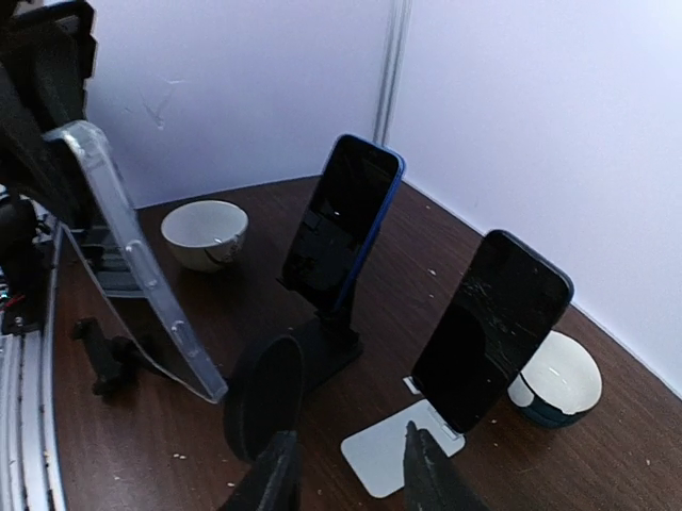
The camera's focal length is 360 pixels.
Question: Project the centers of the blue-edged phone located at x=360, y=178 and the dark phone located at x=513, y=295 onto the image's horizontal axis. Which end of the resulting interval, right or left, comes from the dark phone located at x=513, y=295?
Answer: right

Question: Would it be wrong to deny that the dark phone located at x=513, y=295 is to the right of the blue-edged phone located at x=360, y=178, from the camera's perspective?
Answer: yes

